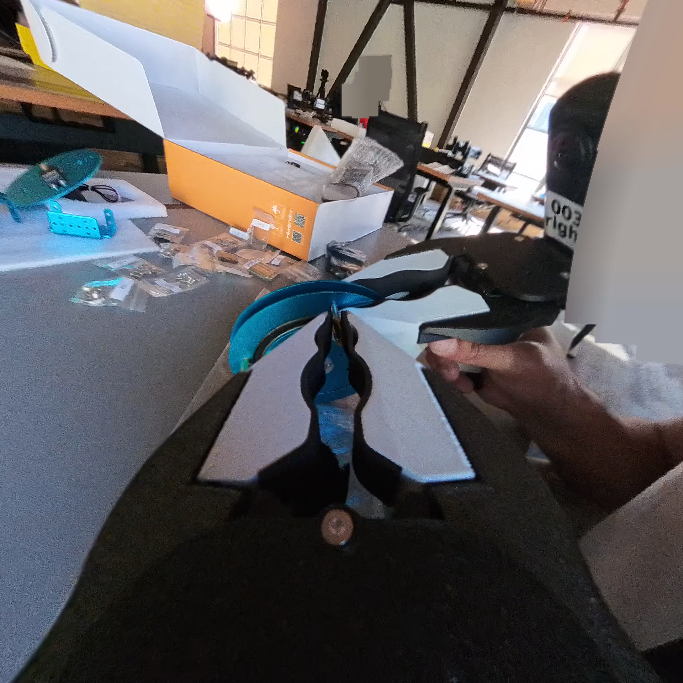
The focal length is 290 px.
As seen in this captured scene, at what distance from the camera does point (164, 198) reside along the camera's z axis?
490 millimetres

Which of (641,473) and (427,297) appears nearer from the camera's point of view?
(427,297)

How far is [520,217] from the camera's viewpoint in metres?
1.95

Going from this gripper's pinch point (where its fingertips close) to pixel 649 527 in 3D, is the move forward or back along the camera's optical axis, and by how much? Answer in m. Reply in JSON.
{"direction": "forward", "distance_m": 0.036}

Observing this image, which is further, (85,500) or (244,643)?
(85,500)

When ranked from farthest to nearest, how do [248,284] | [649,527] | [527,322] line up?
1. [248,284]
2. [649,527]
3. [527,322]

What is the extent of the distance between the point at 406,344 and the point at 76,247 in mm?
377

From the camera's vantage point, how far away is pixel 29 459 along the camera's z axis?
0.543ft

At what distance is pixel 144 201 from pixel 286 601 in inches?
20.37

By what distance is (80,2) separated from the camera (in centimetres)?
78.2

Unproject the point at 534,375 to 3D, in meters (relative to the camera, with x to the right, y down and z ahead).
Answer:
(0.132, 0.024, 0.197)

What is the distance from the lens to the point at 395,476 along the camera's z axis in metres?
0.07

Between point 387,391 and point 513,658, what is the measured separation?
2.23 inches

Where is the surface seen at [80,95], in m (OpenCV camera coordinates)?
(-0.779, -0.733, 0.854)

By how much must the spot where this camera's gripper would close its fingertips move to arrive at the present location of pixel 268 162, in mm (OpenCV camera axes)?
(-157, -371, 465)

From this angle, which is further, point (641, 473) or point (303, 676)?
point (641, 473)

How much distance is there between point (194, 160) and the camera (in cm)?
43.7

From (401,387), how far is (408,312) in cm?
7.8

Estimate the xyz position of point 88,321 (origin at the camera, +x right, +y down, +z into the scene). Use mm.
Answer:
(-220, -18, 250)

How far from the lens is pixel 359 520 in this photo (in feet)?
0.17

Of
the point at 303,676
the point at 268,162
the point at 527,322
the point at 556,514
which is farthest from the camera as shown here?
the point at 268,162

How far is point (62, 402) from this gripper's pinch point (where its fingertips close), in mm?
201

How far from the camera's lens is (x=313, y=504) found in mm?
184

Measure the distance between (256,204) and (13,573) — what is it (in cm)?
42.7

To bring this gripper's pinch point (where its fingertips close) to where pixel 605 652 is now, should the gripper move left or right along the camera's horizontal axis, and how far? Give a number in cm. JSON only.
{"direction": "right", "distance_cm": 3.8}

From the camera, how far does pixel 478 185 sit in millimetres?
2616

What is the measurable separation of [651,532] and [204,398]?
12.64 inches
